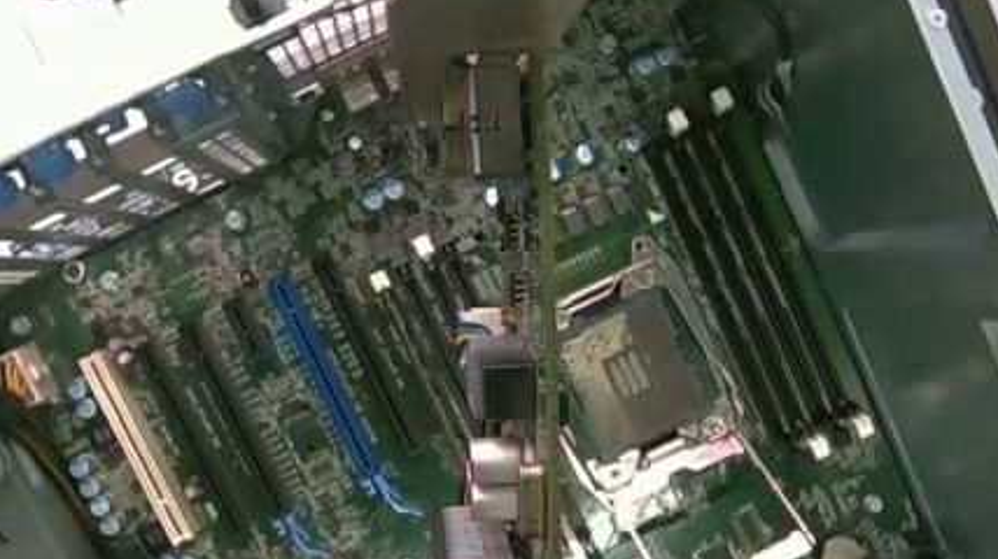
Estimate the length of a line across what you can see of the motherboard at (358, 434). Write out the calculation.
Real span ≈ 31.8 cm
Opposite edges: (100, 531), (809, 266)
Span in pixels = √((809 - 100)² + (531 - 266)²) = 757 px
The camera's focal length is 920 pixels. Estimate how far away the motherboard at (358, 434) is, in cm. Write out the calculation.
Depth = focal length × real span / span in pixels = 920 × 31.8 / 757 = 38.6 cm
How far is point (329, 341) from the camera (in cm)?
38.4
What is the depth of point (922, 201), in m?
0.280
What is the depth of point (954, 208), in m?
0.263
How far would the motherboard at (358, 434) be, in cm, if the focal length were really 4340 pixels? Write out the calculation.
Depth = focal length × real span / span in pixels = 4340 × 31.8 / 757 = 182.3 cm
